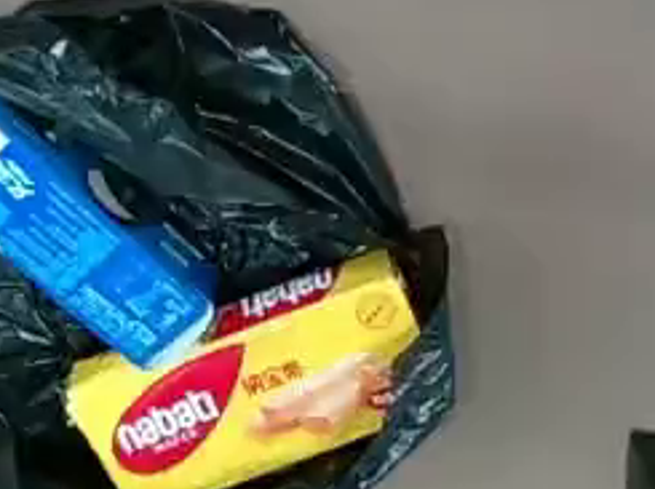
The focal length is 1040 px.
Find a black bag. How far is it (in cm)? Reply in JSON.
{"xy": [225, 134], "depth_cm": 53.8}
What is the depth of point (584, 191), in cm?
59.9
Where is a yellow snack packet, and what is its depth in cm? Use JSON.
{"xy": [284, 383], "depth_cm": 58.6}
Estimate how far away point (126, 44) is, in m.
0.536
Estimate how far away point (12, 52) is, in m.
0.479
